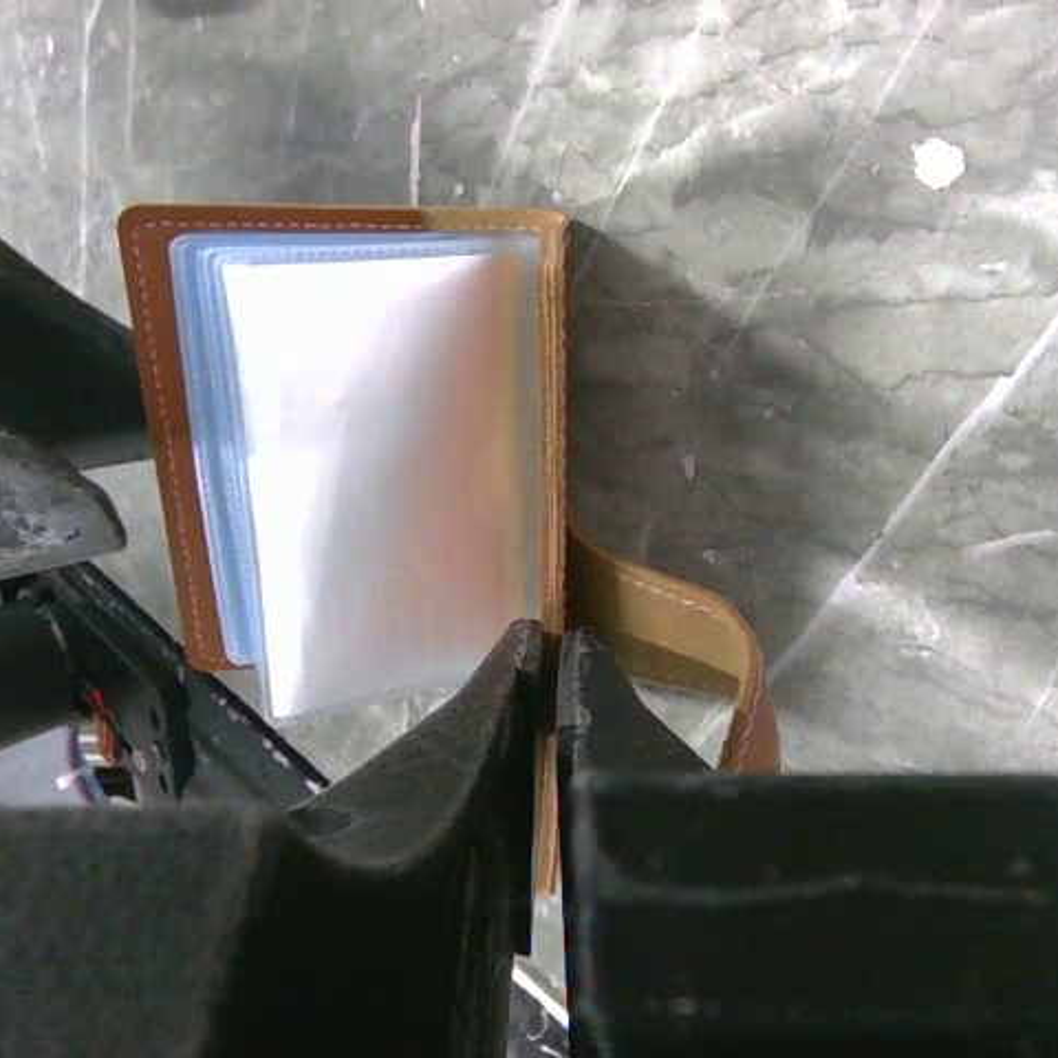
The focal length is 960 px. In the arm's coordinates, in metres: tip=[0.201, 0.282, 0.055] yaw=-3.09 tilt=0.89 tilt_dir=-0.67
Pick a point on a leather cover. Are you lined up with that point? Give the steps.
Leather cover: at (679, 638)
Spot straight below the gripper: (681, 588)
Offset right in the picture ≈ 0.001 m
Offset up in the picture ≈ -0.009 m
Picture right, in the arm's axes = (cos(yaw), sin(yaw)) = (cos(-3.09), sin(-3.09)) = (-0.999, -0.052)
Picture up, in the arm's axes = (-sin(yaw), cos(yaw)) = (0.052, -0.999)
Move = offset right × picture right + offset up × picture up = 0.001 × (-0.999, -0.052) + (-0.009) × (0.052, -0.999) = (-0.001, 0.009) m
New position = tip + move = (0.201, 0.282) + (-0.001, 0.009) = (0.200, 0.291) m
Distance to move = √((-0.001)² + 0.009²) = 0.009 m
Lined up (within 0.02 m)? 0.009 < 0.02, so yes
